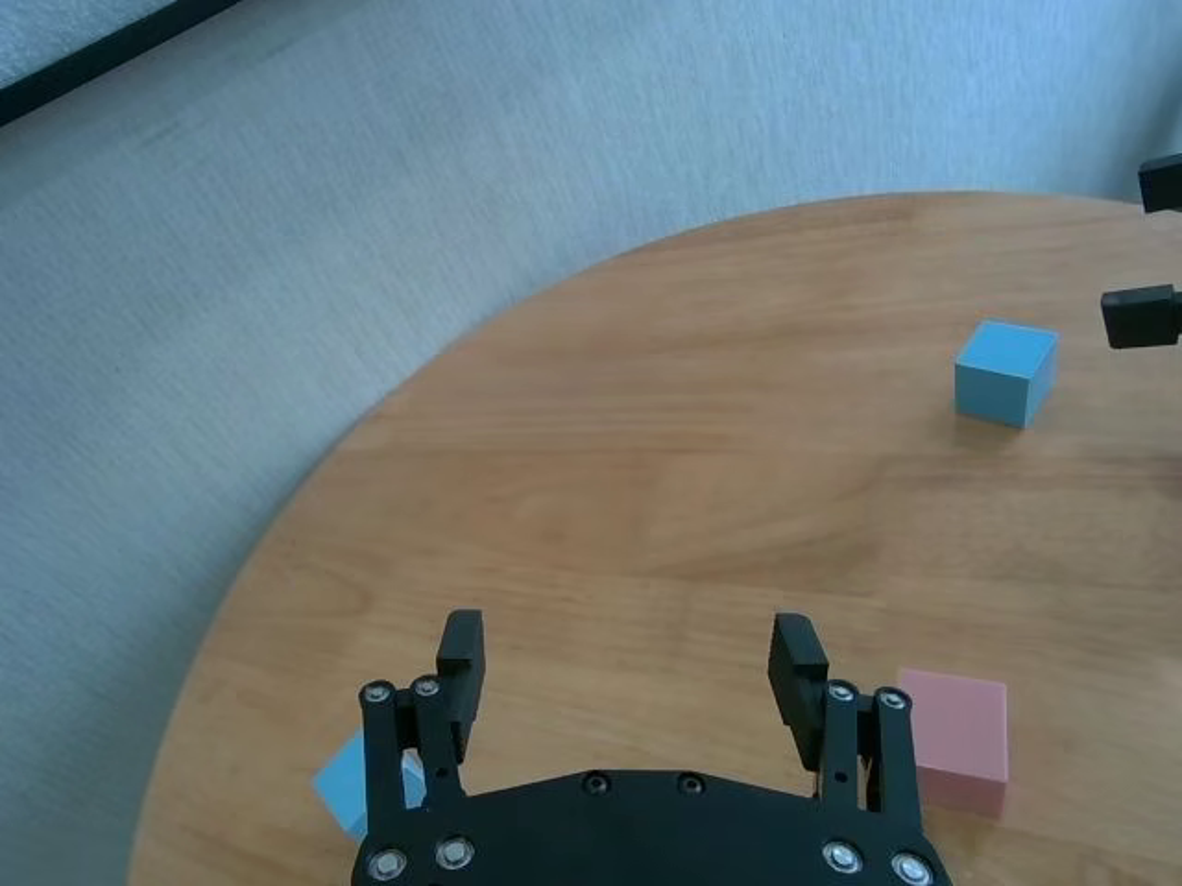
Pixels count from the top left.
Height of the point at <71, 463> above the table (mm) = 90
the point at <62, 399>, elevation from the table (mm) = 121
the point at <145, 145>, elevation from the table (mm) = 202
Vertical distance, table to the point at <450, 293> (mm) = 32
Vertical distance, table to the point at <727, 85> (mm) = 30
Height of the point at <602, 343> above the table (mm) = 0
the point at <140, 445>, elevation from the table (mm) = 75
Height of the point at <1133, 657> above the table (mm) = 0
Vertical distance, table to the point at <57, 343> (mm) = 146
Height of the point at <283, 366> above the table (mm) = 61
